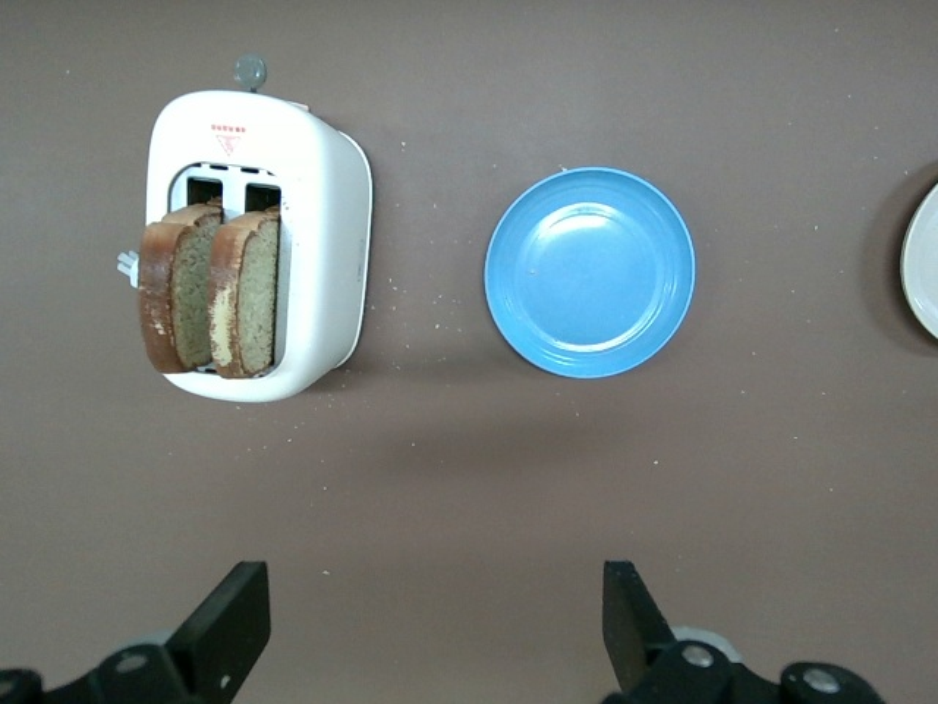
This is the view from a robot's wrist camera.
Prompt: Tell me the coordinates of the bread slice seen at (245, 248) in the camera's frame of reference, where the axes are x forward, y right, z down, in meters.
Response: (0.344, -0.139, -0.067)

